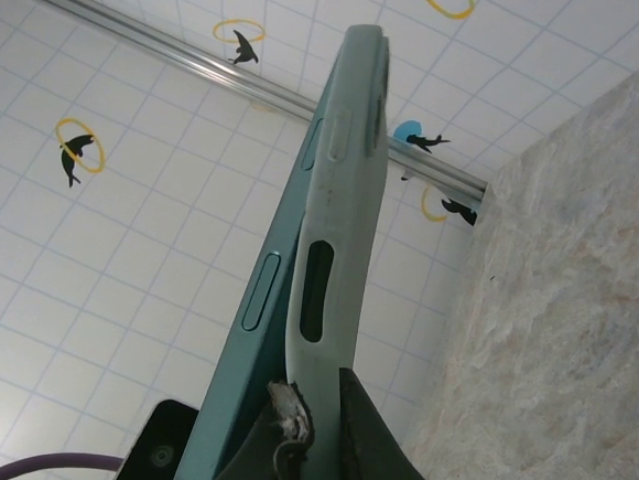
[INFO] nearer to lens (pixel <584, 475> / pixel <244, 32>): Pixel <584, 475>
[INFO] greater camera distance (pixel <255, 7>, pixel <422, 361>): Pixel <422, 361>
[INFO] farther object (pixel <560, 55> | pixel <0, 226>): Pixel <0, 226>
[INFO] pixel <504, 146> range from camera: 27 inches
